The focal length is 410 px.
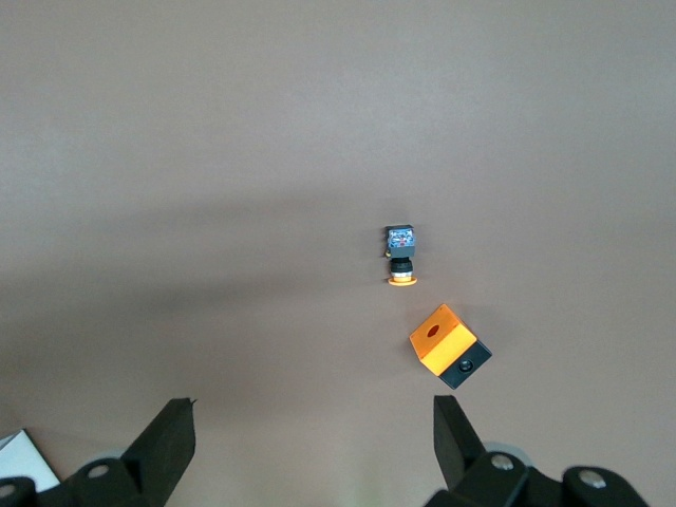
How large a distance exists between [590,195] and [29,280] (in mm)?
776

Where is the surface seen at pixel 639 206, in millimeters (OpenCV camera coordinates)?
(413, -67, 558)

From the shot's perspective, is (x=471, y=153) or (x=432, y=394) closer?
(x=471, y=153)

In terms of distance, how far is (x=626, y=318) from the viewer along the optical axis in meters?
0.600

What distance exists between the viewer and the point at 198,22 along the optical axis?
1.587ft

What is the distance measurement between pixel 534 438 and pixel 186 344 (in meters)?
0.560

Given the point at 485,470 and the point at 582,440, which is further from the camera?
the point at 582,440

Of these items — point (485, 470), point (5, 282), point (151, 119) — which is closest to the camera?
point (485, 470)

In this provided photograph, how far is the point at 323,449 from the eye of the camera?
0.638 meters

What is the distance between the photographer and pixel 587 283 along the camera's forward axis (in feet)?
1.916

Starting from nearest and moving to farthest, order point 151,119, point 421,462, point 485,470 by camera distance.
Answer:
point 485,470, point 151,119, point 421,462

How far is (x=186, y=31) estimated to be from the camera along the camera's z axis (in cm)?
48.6

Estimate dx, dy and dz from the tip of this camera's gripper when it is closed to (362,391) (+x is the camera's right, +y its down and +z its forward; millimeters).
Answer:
(44, 145, 451)

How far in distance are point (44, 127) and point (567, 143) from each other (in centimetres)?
67.0

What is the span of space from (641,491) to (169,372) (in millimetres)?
793

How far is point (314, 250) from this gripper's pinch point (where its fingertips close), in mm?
402

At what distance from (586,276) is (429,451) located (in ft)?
1.176

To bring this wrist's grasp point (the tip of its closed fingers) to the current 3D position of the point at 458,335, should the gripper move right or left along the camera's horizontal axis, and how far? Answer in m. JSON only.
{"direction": "right", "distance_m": 0.161}

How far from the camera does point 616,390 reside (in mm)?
630

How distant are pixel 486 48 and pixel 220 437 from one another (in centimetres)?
66.1

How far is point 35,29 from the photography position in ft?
1.574

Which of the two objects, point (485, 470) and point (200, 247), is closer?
point (485, 470)

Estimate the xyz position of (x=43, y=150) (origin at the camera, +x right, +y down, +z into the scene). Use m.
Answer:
(-0.377, -0.133, 0.514)

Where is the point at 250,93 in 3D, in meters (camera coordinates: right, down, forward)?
(-0.111, -0.201, 0.506)

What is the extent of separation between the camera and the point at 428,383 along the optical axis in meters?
0.615

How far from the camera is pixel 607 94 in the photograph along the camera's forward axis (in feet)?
1.708

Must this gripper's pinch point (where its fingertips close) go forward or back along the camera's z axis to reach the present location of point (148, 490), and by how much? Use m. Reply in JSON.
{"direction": "back", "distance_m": 0.045}
